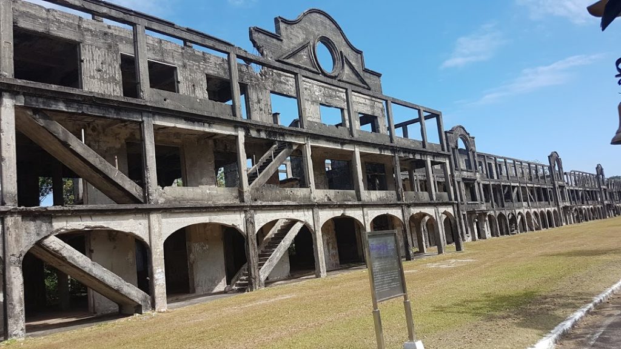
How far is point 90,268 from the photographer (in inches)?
432

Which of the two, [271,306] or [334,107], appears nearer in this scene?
[271,306]

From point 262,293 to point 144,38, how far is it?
8.92 meters

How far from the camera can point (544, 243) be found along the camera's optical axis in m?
23.8

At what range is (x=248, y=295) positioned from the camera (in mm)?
14125

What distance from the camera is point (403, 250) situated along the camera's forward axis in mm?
25531

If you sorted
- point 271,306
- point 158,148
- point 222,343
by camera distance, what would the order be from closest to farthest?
1. point 222,343
2. point 271,306
3. point 158,148

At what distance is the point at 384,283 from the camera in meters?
5.64

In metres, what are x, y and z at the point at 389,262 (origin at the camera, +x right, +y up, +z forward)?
(1.03, -1.16, 5.79)

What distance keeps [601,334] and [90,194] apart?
14.1 meters

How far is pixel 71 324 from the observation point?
11.9 meters

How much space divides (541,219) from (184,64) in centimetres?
5208

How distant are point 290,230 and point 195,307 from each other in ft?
18.1

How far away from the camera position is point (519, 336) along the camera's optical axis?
5.80m

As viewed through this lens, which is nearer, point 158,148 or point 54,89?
point 54,89

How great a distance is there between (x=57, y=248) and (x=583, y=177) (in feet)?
264

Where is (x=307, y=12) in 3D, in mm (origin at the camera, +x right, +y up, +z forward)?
(-189, 9171, 24953)

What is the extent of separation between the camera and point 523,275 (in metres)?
11.5

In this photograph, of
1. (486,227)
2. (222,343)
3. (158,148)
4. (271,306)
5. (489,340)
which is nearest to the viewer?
(489,340)

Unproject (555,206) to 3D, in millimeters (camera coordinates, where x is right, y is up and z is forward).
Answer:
(33310, -4323, 59938)

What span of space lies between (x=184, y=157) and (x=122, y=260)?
453cm

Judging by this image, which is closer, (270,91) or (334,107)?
(270,91)

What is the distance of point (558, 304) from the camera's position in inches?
302
